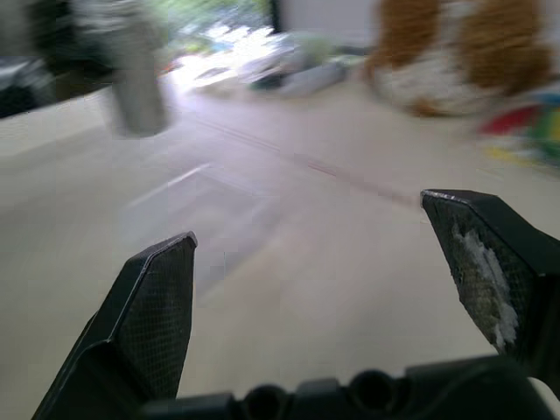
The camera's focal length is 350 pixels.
Q: Say whether pixel x=503, y=311 is located less than 3cm from the camera that shot this. Return a boolean.
A: False
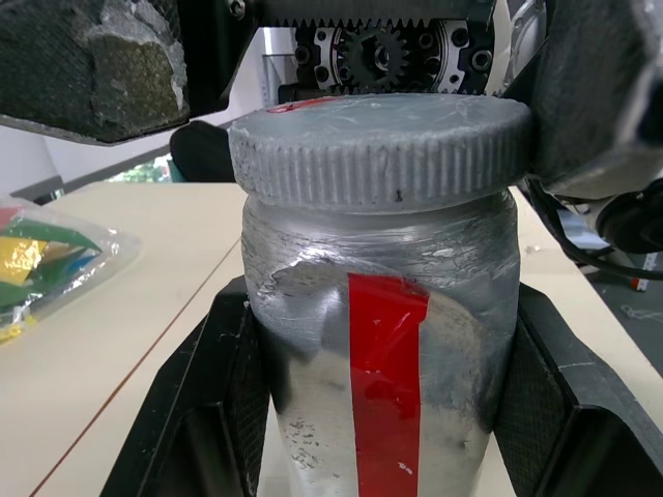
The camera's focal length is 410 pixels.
Q: Say whether pixel x=303, y=279 is located less than 3.3cm from the camera that shot this. Return a boolean.
A: False
